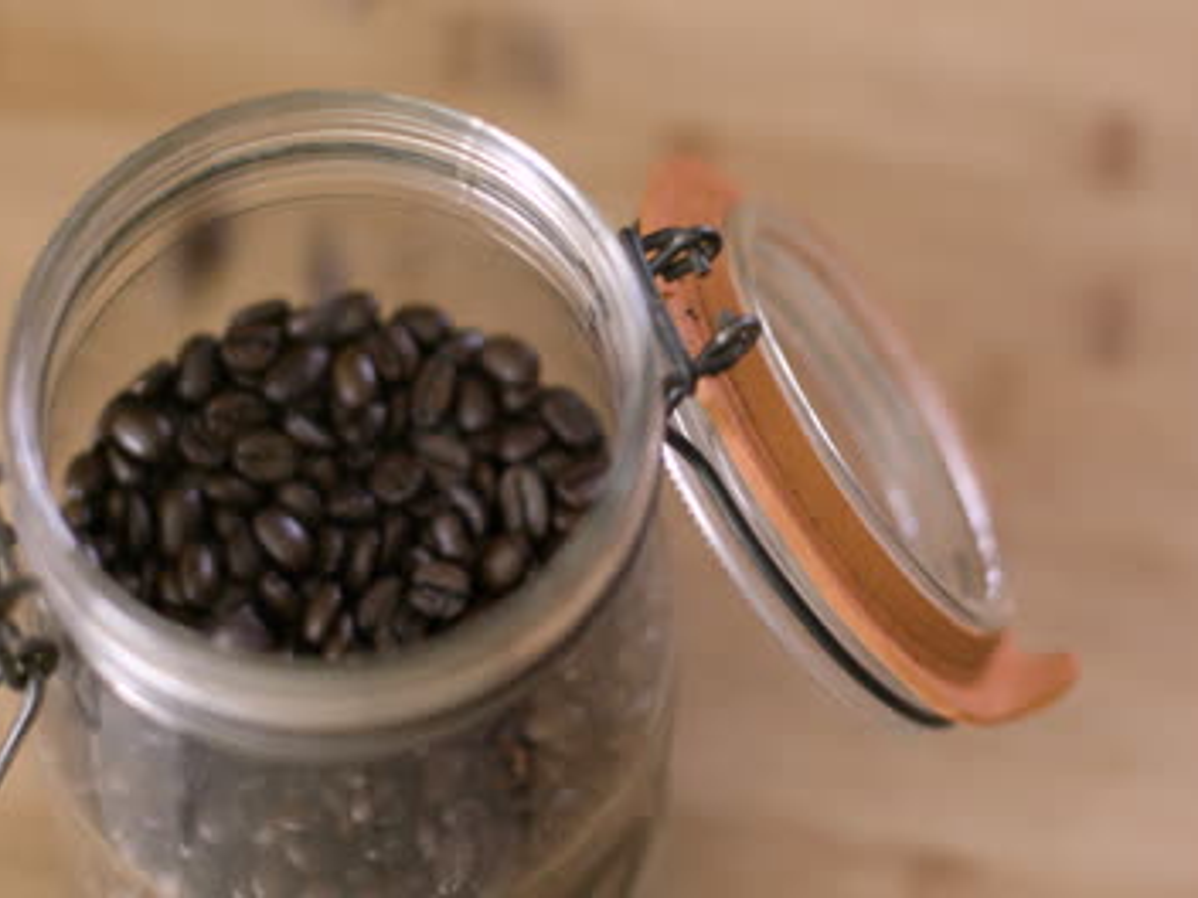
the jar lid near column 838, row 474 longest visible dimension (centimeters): 10
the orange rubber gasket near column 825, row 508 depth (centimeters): 42
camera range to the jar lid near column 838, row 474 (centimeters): 42
